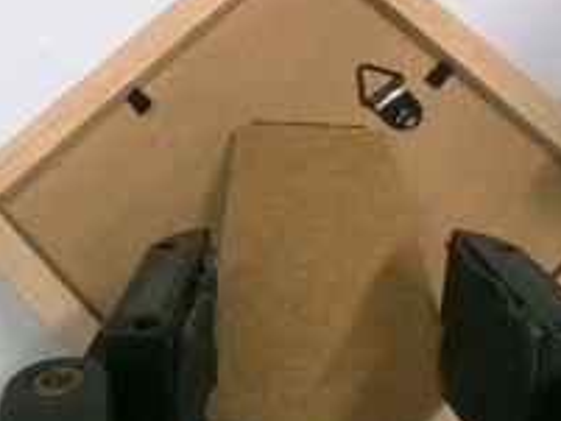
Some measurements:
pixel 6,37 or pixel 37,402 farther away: Pixel 6,37.
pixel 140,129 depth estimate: 14.4 centimeters.
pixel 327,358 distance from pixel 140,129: 8.0 centimeters.
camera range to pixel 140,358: 6.8 centimeters.
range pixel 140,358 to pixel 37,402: 1.2 centimeters.
